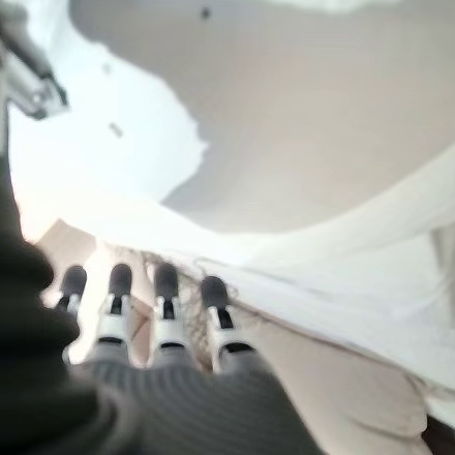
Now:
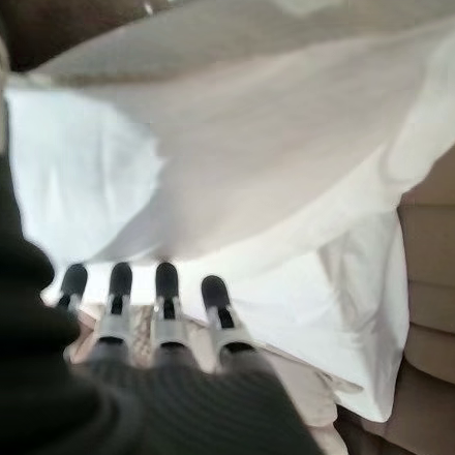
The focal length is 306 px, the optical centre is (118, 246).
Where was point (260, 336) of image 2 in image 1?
[339, 332]
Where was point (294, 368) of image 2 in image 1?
[377, 370]
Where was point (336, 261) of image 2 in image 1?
[450, 245]
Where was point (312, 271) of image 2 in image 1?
[420, 254]
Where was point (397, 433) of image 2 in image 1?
out of view
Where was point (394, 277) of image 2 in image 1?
out of view
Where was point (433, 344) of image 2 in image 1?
out of view
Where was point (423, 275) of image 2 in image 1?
out of view
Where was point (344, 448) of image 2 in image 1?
out of view
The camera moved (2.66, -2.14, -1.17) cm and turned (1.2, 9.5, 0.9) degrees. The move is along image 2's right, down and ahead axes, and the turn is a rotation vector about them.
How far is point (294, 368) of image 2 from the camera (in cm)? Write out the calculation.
Same point in image 1: (377, 370)
Lens distortion: small
With the camera's turn undone = (377, 370) rotated by (-1.2, -9.5, -0.9) degrees = (303, 360)
Disparity in x = 303 - 294 = 9 px, too small to triangulate
Depth by eye ~ 70.4 cm
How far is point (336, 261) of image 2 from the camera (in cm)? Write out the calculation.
Same point in image 1: (450, 245)
Lens distortion: too large to triangulate
Depth by eye ~ 40.0 cm
